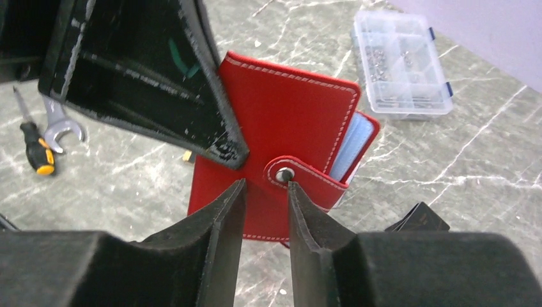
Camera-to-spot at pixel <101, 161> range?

387 mm.

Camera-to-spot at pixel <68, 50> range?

100 mm.

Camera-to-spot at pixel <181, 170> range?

396 mm.

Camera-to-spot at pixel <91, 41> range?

103 mm.

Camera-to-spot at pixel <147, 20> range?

109 mm.

